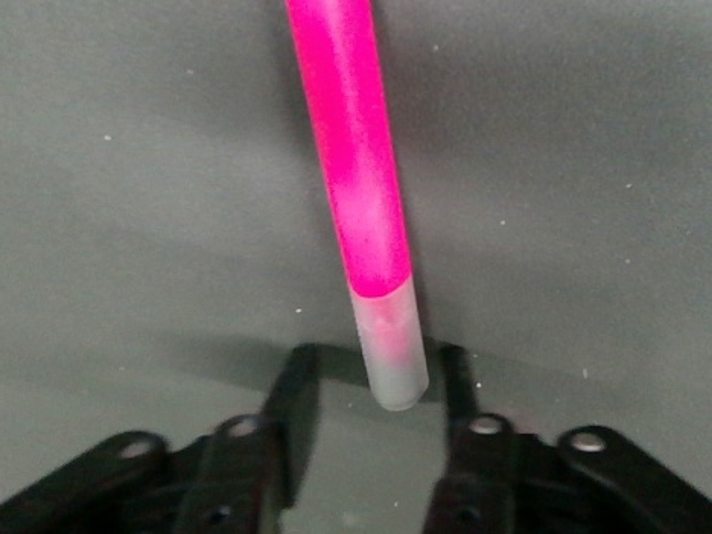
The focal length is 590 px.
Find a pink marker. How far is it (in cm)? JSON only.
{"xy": [335, 87], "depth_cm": 10.8}
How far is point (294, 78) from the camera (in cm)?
12.3
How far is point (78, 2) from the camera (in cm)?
11.8
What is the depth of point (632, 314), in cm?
14.5
